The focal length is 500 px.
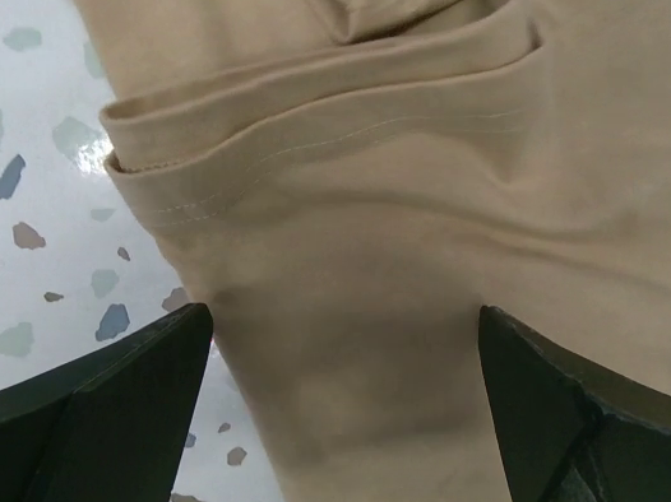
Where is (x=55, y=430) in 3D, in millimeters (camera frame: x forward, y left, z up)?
(78, 42, -27)

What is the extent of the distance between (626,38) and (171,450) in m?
0.173

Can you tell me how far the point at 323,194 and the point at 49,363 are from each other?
11.8 centimetres

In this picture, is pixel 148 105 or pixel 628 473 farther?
pixel 148 105

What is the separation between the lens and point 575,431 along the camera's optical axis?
0.079 metres

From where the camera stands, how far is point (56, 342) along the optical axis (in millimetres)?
181

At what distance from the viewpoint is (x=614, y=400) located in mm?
76

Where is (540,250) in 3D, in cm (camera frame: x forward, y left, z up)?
(15.4, -6.5, 0.0)

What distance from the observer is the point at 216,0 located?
0.149 meters

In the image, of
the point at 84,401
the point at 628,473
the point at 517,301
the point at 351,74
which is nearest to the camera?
the point at 628,473

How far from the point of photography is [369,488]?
0.554 feet

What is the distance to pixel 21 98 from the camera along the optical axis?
0.534ft

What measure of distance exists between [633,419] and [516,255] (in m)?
0.093

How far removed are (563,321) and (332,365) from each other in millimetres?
77

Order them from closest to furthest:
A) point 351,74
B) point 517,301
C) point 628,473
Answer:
1. point 628,473
2. point 351,74
3. point 517,301

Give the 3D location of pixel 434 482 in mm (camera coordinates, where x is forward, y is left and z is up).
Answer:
(168, -34, -78)

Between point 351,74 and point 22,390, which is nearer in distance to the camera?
point 22,390

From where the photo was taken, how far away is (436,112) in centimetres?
13.8

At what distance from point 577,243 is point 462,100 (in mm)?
61

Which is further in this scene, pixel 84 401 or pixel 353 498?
pixel 353 498

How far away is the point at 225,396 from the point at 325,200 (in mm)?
85

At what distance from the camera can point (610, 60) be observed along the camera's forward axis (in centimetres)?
14.6

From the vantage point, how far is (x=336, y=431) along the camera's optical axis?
0.542ft
